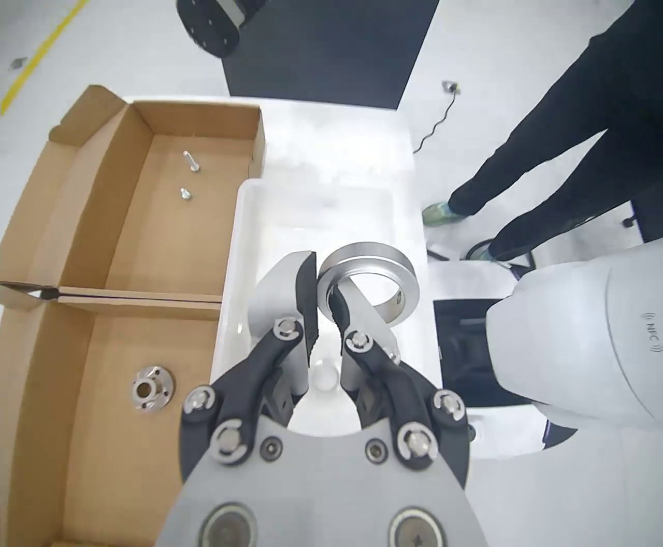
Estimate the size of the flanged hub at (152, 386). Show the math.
Physical size: about 5.5 cm
Edges: (150, 366), (155, 410)
Size in pixels = sqrt((155 - 150)^2 + (410 - 366)^2) = 44 px
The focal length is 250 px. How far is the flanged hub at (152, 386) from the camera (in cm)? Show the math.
Depth = focal length * physical size / size in pixels = 250 * 5.5 / 44 = 31.2 cm
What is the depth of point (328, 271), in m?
0.119
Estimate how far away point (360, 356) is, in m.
0.084
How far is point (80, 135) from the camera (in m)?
0.436
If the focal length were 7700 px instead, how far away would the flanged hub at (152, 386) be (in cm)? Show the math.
Depth = focal length * physical size / size in pixels = 7700 * 5.5 / 44 = 962.5 cm
